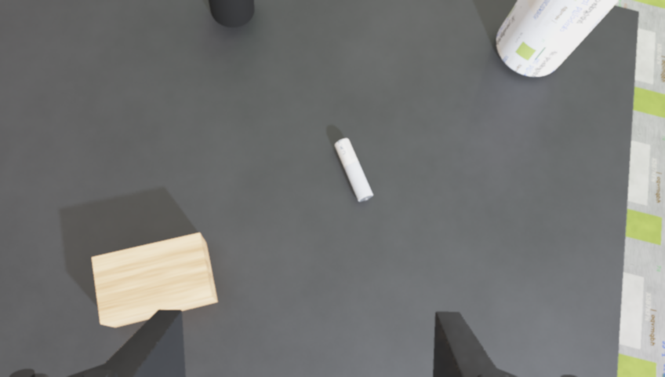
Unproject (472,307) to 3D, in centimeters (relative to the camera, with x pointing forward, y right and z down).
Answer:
(35.5, 9.2, 7.8)

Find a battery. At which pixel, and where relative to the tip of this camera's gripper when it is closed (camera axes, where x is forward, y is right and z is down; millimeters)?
(354,170), offset (217, 21, -57)

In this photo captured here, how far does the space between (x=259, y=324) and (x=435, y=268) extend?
0.12 m

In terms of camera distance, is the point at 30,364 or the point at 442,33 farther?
the point at 442,33

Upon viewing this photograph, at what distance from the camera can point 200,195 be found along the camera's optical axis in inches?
14.30

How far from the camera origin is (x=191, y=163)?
37.0 centimetres

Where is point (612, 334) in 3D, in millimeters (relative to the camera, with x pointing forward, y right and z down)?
(357, 186, 97)

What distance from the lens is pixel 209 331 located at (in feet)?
1.10

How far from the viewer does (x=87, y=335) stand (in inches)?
12.99

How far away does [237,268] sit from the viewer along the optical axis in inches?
13.78

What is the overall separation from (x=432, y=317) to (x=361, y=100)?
16.1cm

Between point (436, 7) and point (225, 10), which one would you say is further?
point (436, 7)

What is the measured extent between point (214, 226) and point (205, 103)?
0.298ft

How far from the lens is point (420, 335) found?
0.35 meters

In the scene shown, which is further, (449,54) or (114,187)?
(449,54)

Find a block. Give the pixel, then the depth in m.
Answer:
(153, 280), 0.316 m

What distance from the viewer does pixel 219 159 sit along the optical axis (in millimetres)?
372

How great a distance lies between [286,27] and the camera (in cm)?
40.9

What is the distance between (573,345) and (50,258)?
0.34m
